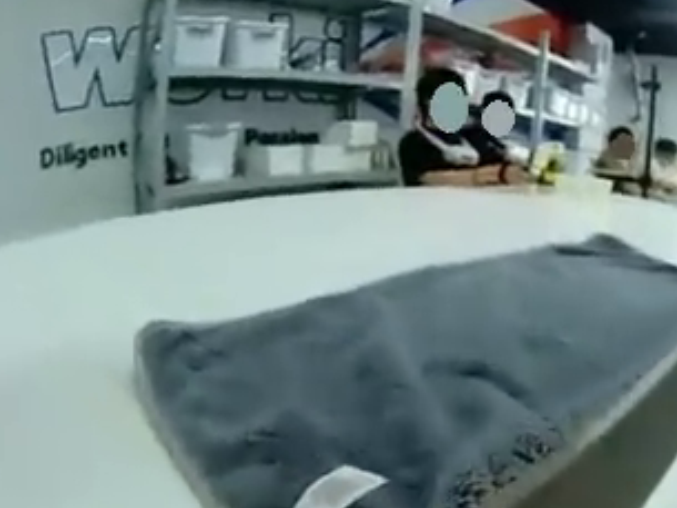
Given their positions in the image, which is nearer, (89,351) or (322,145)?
(89,351)

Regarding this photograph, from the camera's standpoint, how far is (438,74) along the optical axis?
6.102ft

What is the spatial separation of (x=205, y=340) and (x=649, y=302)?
415mm

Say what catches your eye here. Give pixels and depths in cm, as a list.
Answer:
- towel (427, 367): 29.0 cm

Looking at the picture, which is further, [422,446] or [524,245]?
[524,245]

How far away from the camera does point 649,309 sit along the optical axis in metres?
0.378

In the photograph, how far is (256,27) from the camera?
84.79 inches

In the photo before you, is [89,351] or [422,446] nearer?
[422,446]

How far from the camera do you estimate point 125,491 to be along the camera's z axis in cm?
19.6

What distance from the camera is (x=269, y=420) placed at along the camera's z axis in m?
0.235

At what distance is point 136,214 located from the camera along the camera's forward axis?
102.09 inches

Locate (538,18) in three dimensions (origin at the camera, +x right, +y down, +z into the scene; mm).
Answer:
(1989, -2675, 4395)

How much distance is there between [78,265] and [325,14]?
9.647 ft

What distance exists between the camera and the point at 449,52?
372.5cm

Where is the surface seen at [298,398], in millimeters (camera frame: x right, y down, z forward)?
(-25, 81, 260)

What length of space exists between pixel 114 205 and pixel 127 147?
1.073ft

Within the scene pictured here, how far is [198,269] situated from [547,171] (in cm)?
140.8

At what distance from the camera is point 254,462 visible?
199mm
